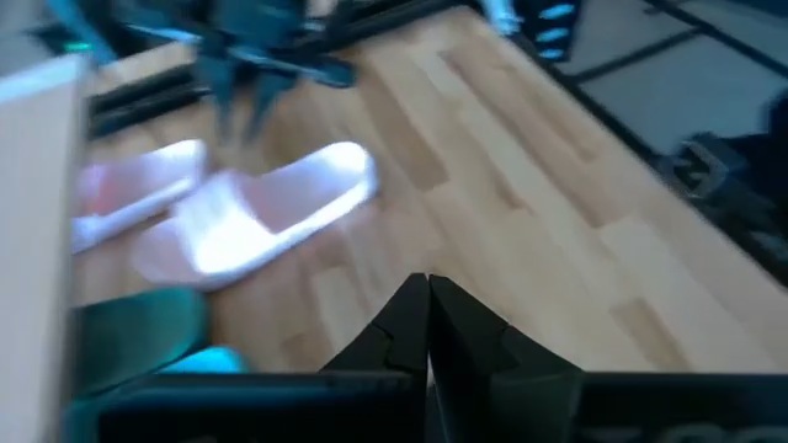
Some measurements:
Input: Determine the length of the pale pink slide seen at (248, 215). Give it in cm.
Output: 26 cm.
Input: How far away does the pale pink slide seen at (248, 215) sit from the point where this was shot in cm?
Output: 41 cm.
